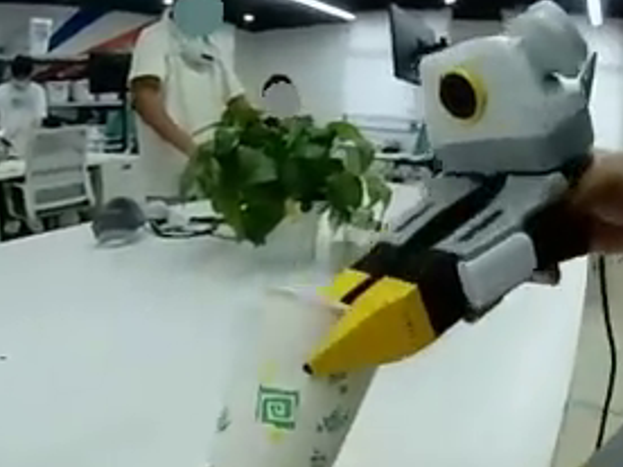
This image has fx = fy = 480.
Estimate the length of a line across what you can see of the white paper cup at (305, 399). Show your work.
Real span ≈ 5.5 cm
Edges: (233, 372), (354, 417)
Apparent span = sqrt((354 - 233)^2 + (417 - 372)^2) = 129 px
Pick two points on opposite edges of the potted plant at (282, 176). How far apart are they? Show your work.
Real span ≈ 36.6 cm
Edges: (198, 149), (380, 209)
Apparent span = sqrt((380 - 198)^2 + (209 - 149)^2) = 192 px
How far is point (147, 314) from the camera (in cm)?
69.0
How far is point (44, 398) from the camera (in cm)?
45.4
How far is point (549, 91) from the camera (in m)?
0.185
